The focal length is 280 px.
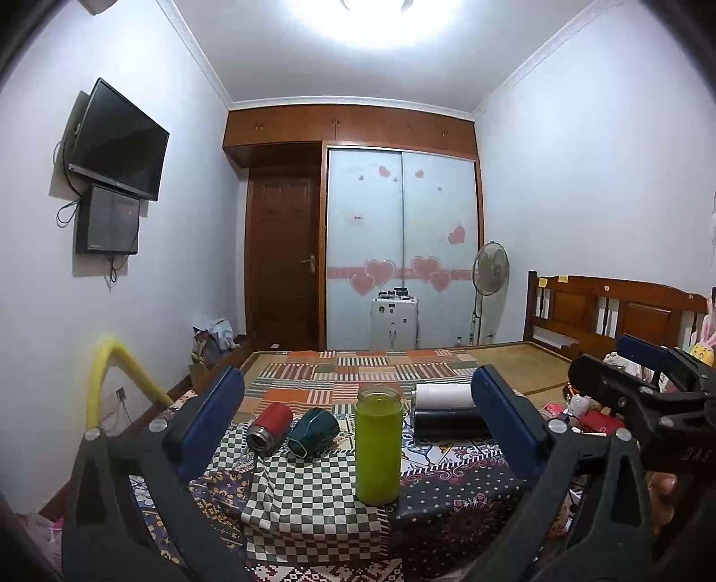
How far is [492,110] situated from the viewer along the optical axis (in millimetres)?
1950

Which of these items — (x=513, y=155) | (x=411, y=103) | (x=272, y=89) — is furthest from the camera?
(x=411, y=103)

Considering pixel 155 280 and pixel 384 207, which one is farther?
pixel 384 207

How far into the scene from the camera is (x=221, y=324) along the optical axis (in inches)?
77.43

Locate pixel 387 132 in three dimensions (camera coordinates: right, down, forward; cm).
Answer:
(27.3, -146.1, 227.7)

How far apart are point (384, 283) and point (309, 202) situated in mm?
1271

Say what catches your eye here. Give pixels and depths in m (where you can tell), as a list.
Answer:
- lime-green cup (378, 446): 0.288 m
- black bottle (450, 425): 0.443 m
- table (313, 515): 0.267 m
- dark green cup (313, 432): 0.413 m
- red cup (270, 428): 0.422 m
- yellow tube (98, 380)

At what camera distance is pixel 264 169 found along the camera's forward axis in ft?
9.275

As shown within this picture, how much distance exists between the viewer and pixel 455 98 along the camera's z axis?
2051 mm

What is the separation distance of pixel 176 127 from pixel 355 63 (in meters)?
1.419

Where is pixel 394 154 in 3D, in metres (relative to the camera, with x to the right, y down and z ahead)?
(0.329, -1.250, 2.332)

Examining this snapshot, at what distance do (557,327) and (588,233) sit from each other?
2.007ft

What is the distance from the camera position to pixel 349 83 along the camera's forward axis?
1935 mm

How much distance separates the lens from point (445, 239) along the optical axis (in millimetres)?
2425

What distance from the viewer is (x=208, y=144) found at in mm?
1853

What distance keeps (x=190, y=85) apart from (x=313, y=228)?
6.429 feet

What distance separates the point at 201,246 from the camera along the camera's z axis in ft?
6.455

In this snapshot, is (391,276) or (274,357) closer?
(274,357)
